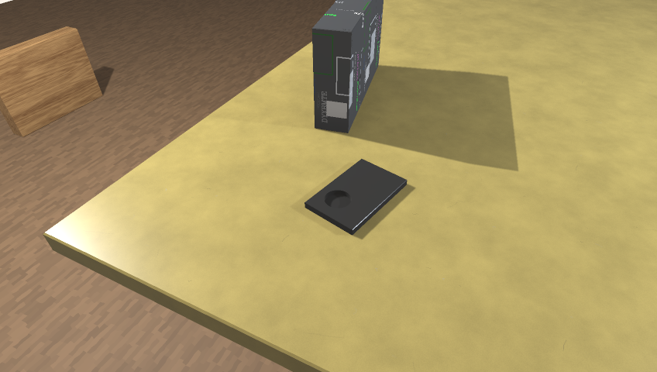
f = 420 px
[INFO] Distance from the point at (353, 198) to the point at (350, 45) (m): 0.192
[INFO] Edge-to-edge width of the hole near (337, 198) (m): 0.031
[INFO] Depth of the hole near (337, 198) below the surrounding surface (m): 0.006
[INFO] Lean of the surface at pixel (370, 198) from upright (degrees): 90
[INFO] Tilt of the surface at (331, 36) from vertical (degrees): 0
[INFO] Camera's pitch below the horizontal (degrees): 40
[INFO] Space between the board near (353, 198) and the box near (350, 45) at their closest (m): 0.073
